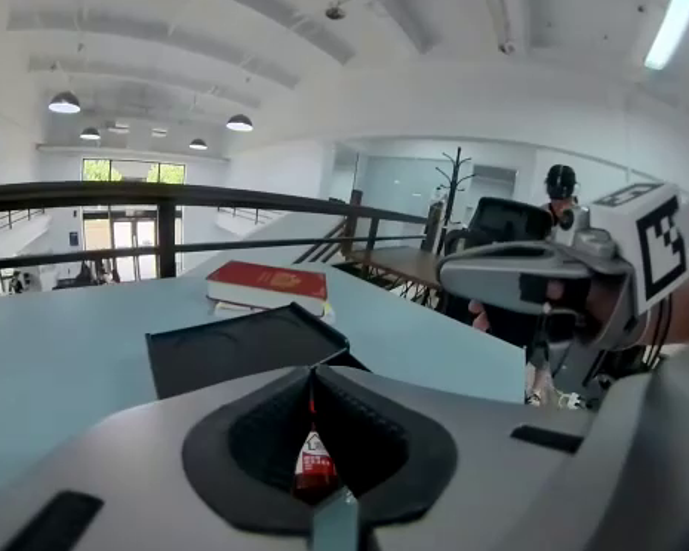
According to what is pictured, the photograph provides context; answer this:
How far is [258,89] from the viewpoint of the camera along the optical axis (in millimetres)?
3876

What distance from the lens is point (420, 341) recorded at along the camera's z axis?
50.9 cm

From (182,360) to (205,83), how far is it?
5809mm

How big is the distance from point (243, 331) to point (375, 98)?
168.88 inches

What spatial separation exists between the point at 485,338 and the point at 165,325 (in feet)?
2.533

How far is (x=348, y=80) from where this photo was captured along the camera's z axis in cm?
335.0

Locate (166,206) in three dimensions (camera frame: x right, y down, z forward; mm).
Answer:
(-638, -249, 636)

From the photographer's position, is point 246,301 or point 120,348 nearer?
point 120,348

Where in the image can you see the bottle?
[311, 459]

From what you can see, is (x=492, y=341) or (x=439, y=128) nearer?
(x=492, y=341)

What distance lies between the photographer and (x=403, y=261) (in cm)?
142.7

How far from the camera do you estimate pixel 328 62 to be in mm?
3186

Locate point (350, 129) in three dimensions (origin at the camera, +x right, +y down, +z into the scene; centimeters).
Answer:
(16.7, -262.3, 359.4)

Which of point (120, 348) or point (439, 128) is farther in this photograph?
point (439, 128)

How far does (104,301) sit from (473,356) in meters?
0.882

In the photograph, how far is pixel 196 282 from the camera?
1.870ft

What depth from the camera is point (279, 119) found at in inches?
174.12

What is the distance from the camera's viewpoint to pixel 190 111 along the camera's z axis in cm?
394.5
